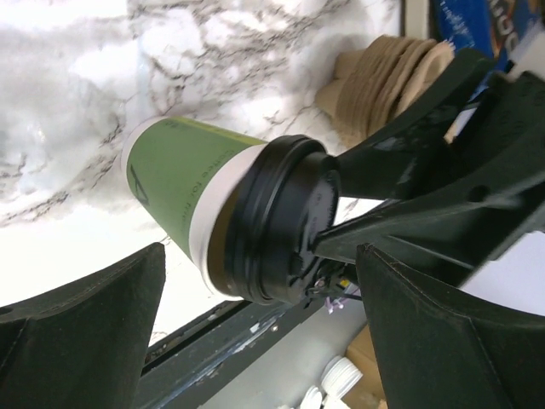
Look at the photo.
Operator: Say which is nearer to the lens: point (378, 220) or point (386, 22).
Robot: point (378, 220)
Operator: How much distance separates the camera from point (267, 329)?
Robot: around 46.8 cm
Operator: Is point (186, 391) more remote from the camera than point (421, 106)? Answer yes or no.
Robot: yes
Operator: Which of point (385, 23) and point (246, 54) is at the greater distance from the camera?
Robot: point (385, 23)
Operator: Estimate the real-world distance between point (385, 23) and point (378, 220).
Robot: around 30.7 cm
